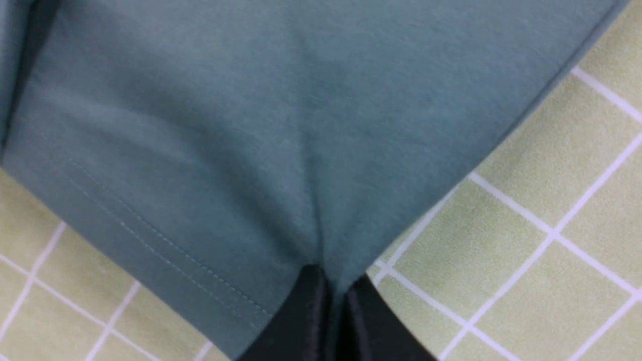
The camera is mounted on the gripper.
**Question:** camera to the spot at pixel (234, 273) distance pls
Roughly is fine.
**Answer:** 18 centimetres

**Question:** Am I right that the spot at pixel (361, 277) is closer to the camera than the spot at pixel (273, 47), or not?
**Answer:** Yes

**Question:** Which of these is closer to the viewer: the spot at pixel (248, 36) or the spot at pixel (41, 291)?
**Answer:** The spot at pixel (248, 36)

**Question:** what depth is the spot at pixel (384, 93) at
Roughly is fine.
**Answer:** 16 centimetres

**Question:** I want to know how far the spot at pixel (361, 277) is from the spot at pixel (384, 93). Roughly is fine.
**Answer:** 7 centimetres

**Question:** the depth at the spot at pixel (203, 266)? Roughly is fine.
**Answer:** 18 centimetres

